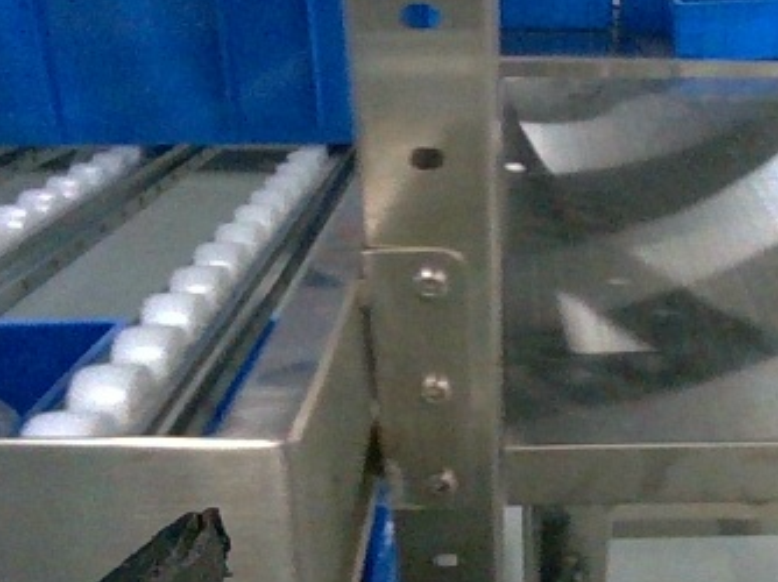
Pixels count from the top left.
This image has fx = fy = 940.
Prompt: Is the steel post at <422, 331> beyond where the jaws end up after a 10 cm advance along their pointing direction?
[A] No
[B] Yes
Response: [B] Yes

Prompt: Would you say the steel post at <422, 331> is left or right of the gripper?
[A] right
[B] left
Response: [B] left

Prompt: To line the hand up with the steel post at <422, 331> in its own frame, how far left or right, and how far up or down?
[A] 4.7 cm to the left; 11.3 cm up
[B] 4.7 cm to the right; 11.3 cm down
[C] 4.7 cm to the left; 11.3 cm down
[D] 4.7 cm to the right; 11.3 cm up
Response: [C] 4.7 cm to the left; 11.3 cm down

